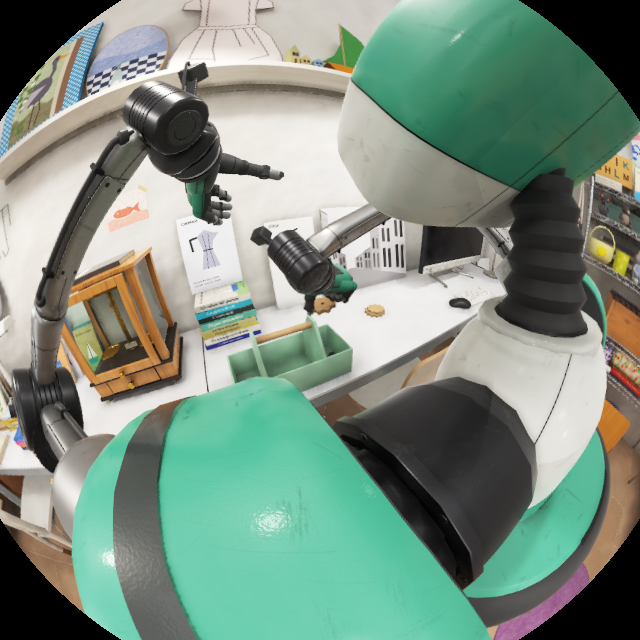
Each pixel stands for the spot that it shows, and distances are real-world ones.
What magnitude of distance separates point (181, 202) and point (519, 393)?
0.903m

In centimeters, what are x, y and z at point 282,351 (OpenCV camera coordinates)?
(-10.9, 9.1, 64.7)

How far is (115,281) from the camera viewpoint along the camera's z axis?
375 millimetres

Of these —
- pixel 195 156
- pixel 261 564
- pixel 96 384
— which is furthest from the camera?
pixel 96 384

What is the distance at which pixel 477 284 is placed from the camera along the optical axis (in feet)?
3.628

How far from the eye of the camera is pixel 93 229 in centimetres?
10.6

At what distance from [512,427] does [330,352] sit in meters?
0.604

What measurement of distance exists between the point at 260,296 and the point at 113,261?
60.5 cm

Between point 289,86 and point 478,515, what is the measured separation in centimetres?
108.0

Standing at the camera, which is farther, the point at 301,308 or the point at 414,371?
the point at 301,308

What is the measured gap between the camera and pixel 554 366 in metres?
0.068

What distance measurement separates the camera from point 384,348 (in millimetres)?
696

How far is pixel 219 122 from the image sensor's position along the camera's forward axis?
1.713 feet

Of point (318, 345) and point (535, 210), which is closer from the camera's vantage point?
point (535, 210)

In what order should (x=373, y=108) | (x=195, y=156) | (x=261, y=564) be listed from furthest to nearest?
(x=195, y=156) → (x=373, y=108) → (x=261, y=564)

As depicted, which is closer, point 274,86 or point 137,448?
point 137,448

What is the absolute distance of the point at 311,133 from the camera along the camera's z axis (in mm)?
684

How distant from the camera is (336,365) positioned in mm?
576

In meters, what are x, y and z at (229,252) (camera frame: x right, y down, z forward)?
(-0.326, -0.243, 0.749)

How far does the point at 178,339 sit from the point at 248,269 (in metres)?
0.382

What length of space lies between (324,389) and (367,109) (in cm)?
57.2

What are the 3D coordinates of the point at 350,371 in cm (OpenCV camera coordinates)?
(8.5, 14.3, 61.6)

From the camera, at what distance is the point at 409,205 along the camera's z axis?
0.100 metres
